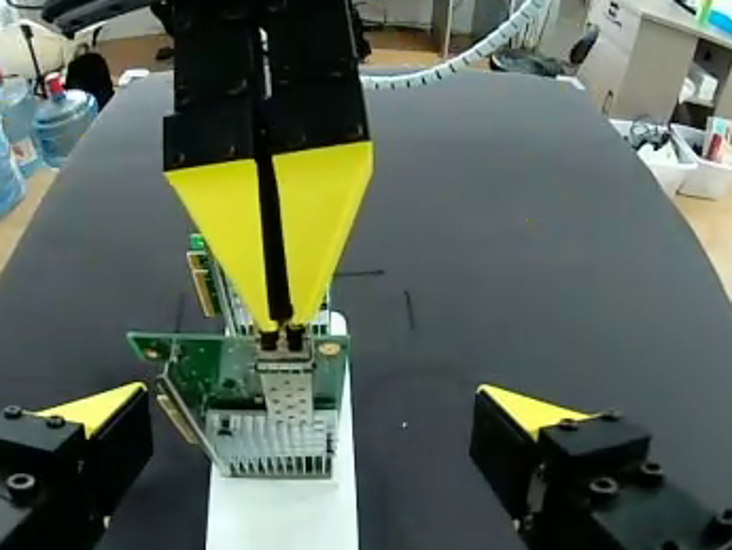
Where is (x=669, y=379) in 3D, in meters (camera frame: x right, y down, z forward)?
(0.242, 0.088, 0.288)

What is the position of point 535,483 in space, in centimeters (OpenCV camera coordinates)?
(3.5, 4.2, 7.8)

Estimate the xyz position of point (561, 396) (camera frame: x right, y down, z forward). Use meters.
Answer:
(0.135, 0.085, 0.279)

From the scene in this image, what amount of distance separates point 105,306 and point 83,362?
0.049m

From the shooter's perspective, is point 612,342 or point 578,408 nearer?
point 578,408

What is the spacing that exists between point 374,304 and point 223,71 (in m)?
0.240

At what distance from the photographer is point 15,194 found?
53.55 inches

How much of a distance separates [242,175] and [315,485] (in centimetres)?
17.8

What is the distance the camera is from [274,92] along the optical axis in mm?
92

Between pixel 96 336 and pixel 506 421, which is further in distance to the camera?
pixel 96 336

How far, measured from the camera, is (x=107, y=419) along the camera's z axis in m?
0.079

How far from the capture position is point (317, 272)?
3.90 inches

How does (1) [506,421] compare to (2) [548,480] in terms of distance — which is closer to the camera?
(2) [548,480]

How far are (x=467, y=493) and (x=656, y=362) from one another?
0.191 meters

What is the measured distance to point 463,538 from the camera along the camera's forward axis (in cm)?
21.7

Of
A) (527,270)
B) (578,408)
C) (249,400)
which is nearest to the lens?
(249,400)

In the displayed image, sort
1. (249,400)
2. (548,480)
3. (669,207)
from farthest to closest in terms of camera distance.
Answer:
(669,207), (249,400), (548,480)

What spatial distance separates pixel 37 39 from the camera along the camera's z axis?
50.59 inches

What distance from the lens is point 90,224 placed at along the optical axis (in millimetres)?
345

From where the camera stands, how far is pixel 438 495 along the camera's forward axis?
23.3cm

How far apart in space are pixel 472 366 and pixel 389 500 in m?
0.106

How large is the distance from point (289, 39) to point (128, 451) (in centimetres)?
10.3

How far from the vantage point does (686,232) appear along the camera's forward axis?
404mm
